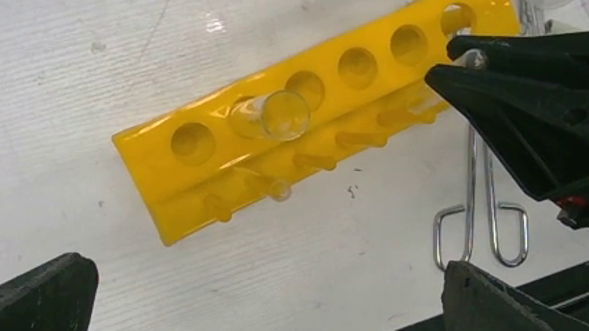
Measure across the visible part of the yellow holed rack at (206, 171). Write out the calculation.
True size ≈ 22.6 cm
Edge pixels: (140, 192), (517, 25)
Apparent size = √((517 − 140)² + (192 − 25)²) = 412 px
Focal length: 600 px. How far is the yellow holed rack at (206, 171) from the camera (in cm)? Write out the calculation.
Depth = focal length × true size / apparent size = 600 × 22.6 / 412 = 32.9 cm
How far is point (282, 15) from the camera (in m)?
0.394
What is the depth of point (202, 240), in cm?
39.8
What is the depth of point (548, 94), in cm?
23.8
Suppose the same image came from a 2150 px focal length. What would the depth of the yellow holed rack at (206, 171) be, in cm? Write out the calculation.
Depth = focal length × true size / apparent size = 2150 × 22.6 / 412 = 117.9 cm
